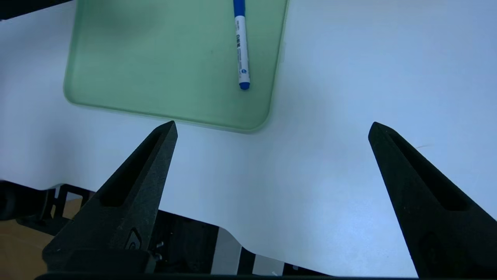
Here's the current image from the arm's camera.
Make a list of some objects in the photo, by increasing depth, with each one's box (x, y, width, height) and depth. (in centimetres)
blue and white marker: [233, 0, 17, 90]; 36.1 cm
green tray: [64, 0, 223, 131]; 40.6 cm

